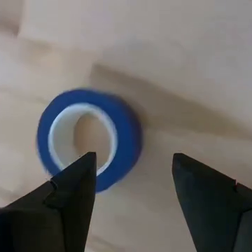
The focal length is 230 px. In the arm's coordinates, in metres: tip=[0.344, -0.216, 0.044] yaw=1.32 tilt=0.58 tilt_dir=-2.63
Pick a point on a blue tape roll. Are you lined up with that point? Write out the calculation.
Blue tape roll: at (88, 137)
Where the gripper would land: (152, 162)
Gap right in the image: about -0.041 m
Gap up in the image: about 0.015 m
Image right, in the arm's axes = (cos(yaw), sin(yaw)) = (cos(1.32), sin(1.32)) = (0.248, 0.969)
Image up, in the arm's axes = (-sin(yaw), cos(yaw)) = (-0.969, 0.248)
Move = gap right * image right + gap up * image up = -0.041 * (0.248, 0.969) + 0.015 * (-0.969, 0.248) = (-0.025, -0.036) m
Target = tip + move = (0.344, -0.216) + (-0.025, -0.036) = (0.319, -0.252) m
Length of the move = sqrt((-0.025)^2 + (-0.036)^2) = 0.044 m
Lined up (within 0.02 m)? 0.044 >= 0.02, so no
